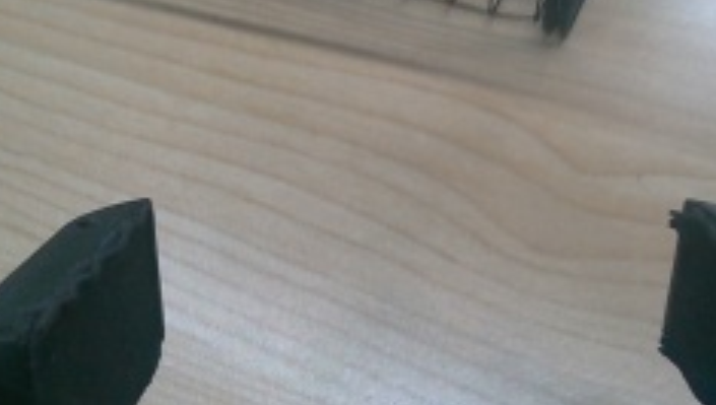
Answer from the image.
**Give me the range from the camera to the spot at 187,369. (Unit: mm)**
135 mm

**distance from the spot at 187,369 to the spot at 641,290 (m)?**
0.094 m

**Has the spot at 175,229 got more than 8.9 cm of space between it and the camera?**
yes

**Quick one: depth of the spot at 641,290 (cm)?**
13.6 cm

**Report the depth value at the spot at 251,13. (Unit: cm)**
20.6 cm

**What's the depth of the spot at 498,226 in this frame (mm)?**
149 mm

